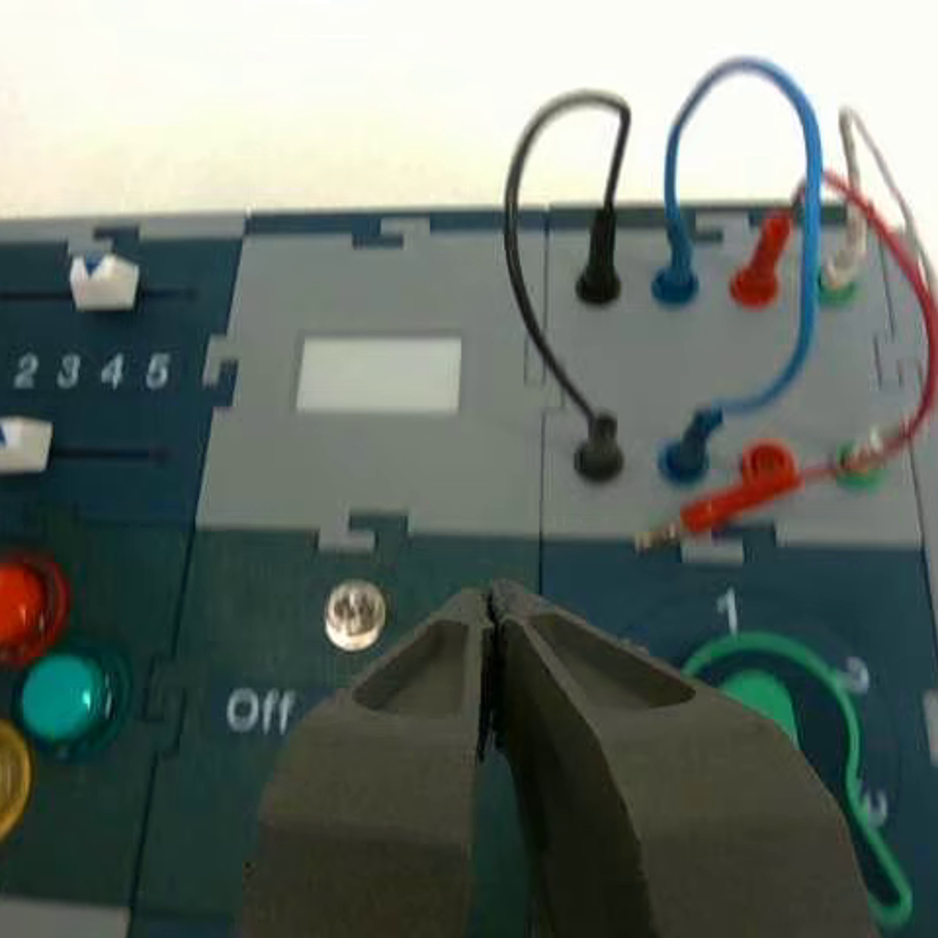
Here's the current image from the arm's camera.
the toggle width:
0.7 inches
